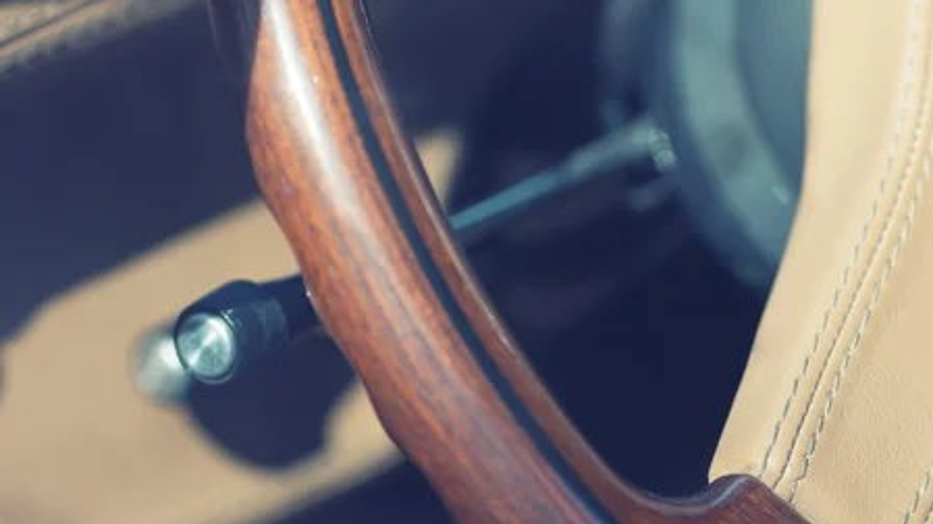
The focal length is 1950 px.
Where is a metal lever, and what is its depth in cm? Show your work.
Pixel: (289, 312)
Edges: (140, 375), (663, 134)
Size in the image = sqrt((663 - 140)^2 + (375 - 134)^2) = 576 px
Real size ≈ 13.0 cm
Depth = focal length * real size / size in the image = 1950 * 13.0 / 576 = 44.0 cm
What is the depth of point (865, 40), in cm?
44.4
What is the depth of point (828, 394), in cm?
41.8
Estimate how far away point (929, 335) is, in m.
0.426
